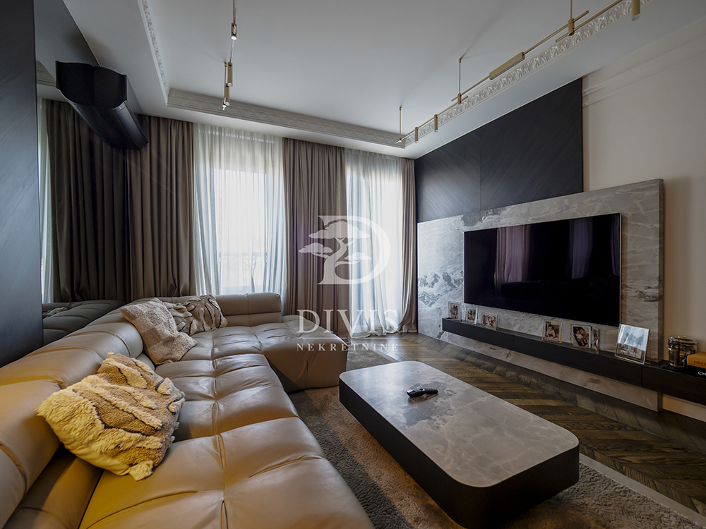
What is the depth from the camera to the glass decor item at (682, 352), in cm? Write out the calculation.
Edges: (682, 336), (682, 367)
True span across the view ≈ 22.2 cm
Apparent span = 367 - 336 = 31 px
Focal length ≈ 290 px
Distance = focal length · true span / apparent span = 290 · 22.2 / 31 = 207.7 cm
